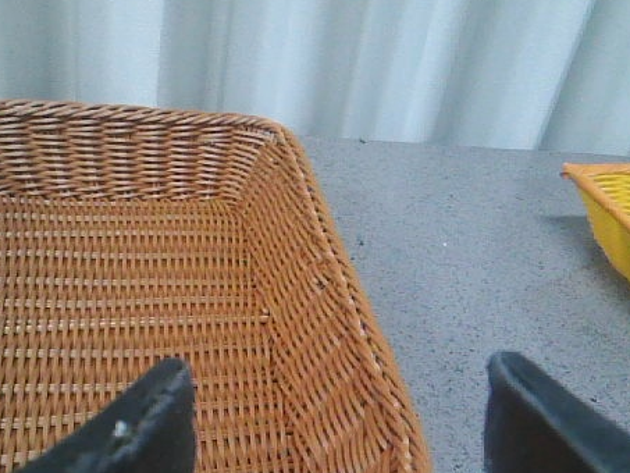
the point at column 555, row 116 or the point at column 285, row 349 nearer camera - the point at column 285, row 349
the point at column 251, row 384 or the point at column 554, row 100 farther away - the point at column 554, row 100
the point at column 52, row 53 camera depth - 0.612 metres
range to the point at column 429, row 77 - 0.698 metres
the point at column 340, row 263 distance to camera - 0.370 metres
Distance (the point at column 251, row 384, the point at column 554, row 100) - 0.528 metres
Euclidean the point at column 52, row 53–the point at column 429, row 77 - 0.356 metres
